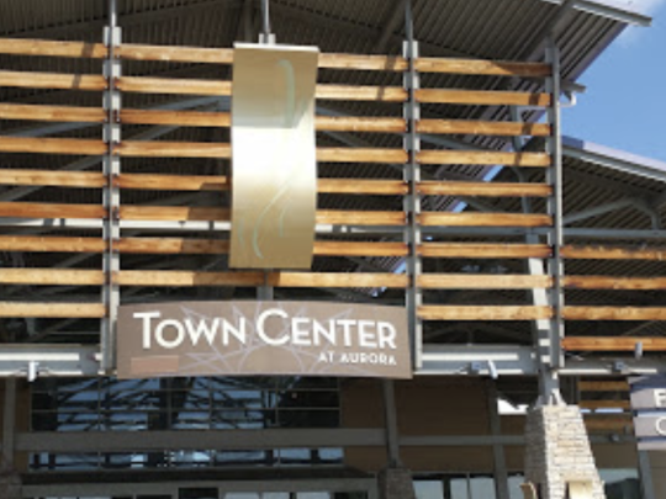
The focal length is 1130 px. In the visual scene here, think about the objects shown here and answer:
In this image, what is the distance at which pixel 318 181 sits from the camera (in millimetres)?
20858

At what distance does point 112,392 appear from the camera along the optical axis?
29.8m

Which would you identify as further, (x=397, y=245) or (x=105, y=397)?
(x=105, y=397)

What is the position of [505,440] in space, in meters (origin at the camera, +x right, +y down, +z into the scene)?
(4.80, 5.36, 32.39)

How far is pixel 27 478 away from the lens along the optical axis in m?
28.3

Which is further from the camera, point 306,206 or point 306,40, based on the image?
point 306,40

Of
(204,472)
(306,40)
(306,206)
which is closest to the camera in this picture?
(306,206)

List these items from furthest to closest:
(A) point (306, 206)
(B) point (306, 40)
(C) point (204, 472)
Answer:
(C) point (204, 472), (B) point (306, 40), (A) point (306, 206)

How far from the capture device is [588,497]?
21182 millimetres

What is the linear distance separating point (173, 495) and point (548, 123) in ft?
45.1

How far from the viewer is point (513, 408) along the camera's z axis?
32.9 meters

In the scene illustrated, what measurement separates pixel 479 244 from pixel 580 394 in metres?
11.0

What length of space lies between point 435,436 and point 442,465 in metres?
0.94

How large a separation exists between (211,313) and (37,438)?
11229 mm

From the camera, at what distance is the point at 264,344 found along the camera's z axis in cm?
2007

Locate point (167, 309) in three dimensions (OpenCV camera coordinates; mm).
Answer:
(-2934, 1073, 19802)

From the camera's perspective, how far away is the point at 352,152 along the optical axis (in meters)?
21.2

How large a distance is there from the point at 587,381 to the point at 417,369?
998cm

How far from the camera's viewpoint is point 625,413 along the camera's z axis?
102ft

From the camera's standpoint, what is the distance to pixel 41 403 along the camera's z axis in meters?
29.7

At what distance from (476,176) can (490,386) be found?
801cm

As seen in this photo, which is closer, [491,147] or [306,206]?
[306,206]

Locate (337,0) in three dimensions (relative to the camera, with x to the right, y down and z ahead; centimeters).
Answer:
(9, -513, 2310)
